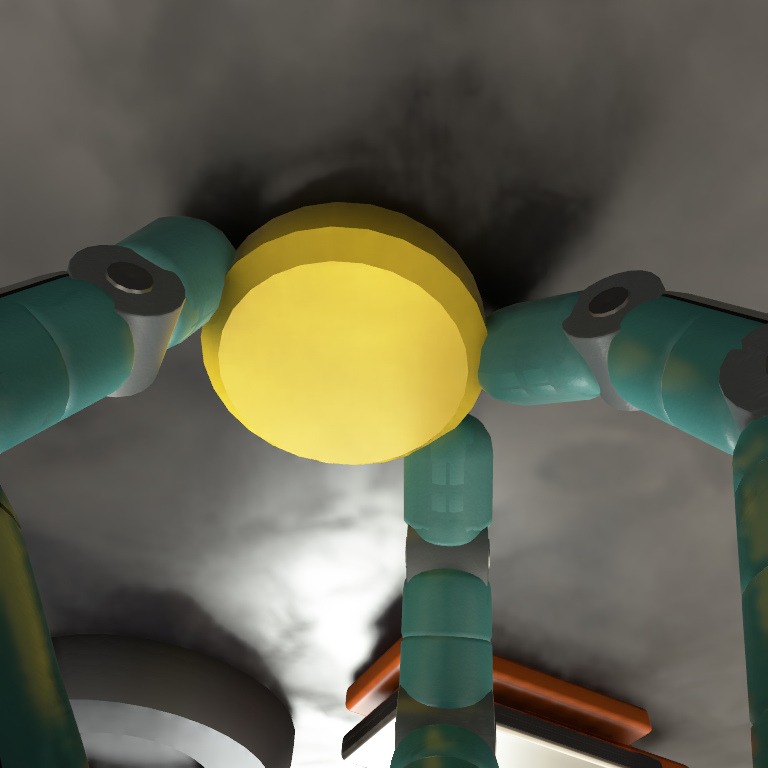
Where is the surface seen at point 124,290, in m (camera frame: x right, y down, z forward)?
(-0.036, -0.013, 0.095)

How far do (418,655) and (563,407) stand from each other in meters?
0.060

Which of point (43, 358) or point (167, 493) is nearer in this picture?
point (43, 358)

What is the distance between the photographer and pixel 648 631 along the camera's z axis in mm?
199

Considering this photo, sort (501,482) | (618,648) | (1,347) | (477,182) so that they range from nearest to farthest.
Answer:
(1,347)
(477,182)
(501,482)
(618,648)

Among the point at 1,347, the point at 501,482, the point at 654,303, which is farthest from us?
the point at 501,482

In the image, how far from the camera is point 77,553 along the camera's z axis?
187 mm

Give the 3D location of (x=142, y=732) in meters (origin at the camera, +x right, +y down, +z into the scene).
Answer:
(-0.074, 0.107, 0.211)

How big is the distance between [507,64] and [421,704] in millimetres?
111

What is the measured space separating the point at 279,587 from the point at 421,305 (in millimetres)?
113

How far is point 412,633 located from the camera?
13.1 cm

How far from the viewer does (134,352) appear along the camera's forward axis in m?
0.095

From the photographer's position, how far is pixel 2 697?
0.052 metres

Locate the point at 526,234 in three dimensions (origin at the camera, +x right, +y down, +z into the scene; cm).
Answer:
(2.6, -2.7, 12.5)

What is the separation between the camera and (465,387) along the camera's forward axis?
122 mm

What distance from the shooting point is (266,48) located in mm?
108

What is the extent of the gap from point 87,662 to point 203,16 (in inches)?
7.14

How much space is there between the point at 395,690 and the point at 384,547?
5.8 cm

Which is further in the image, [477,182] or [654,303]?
[477,182]

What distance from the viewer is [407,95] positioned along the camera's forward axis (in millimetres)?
112

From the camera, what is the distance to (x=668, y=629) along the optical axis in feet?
0.650

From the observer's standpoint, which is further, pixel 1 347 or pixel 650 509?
pixel 650 509

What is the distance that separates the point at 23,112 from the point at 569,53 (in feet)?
0.297
